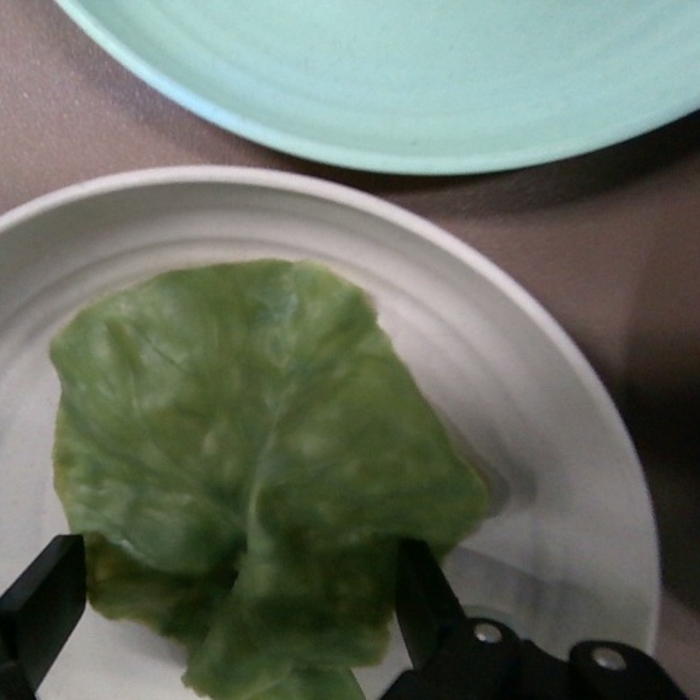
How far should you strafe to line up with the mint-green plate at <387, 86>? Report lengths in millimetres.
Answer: 33 mm right, roughly.
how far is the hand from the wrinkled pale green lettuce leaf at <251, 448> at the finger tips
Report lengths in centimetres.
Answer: About 5 cm straight-line.
